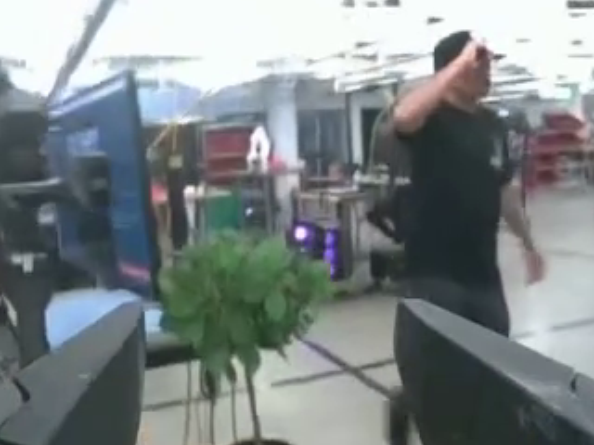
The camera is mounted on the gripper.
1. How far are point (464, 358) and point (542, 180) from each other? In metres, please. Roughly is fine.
6.7 m
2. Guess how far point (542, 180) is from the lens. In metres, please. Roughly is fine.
6.3 m
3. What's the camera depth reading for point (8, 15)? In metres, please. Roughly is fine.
3.9 m
